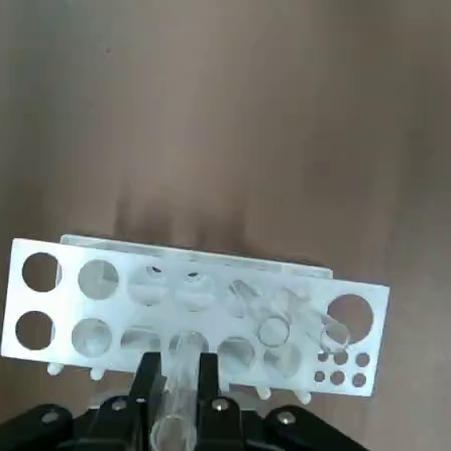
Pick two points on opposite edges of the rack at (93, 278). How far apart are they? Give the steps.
Real span: about 22.1 cm
Opposite edges: (6, 297), (379, 341)
Span in pixels = sqrt((379 - 6)^2 + (341 - 297)^2) = 376 px
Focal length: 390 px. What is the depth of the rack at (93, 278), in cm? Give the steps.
Depth = focal length * real span / span in pixels = 390 * 22.1 / 376 = 22.9 cm
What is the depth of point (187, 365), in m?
0.172
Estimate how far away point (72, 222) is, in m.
0.318
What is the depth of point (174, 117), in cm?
31.7
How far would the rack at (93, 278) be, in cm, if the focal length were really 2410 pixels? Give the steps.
Depth = focal length * real span / span in pixels = 2410 * 22.1 / 376 = 141.7 cm
